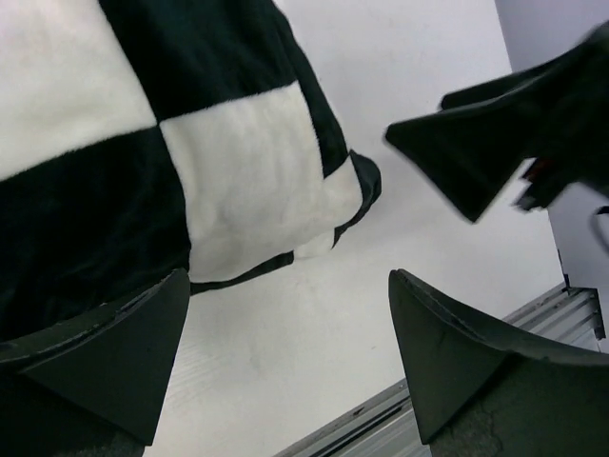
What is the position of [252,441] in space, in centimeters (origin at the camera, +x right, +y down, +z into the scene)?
(-4.8, 21.7, 38.3)

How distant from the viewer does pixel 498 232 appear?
0.57 metres

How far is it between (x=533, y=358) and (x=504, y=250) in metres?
0.59

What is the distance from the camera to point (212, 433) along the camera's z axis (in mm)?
366

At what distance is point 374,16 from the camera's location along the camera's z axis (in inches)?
19.81

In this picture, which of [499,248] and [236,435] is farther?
[499,248]

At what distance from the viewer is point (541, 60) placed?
617 mm

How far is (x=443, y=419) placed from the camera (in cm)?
9.4

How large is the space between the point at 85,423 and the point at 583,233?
0.78 m

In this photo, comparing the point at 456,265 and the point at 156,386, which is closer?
the point at 156,386

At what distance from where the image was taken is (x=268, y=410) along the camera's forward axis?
39.4cm

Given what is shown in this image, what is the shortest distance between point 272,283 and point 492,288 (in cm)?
35.6

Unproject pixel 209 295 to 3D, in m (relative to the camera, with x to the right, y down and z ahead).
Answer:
(-0.090, 0.065, 0.378)

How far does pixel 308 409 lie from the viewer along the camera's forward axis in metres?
0.41

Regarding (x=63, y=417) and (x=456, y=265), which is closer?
(x=63, y=417)

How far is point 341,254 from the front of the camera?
447 mm

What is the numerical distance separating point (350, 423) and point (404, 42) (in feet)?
1.67
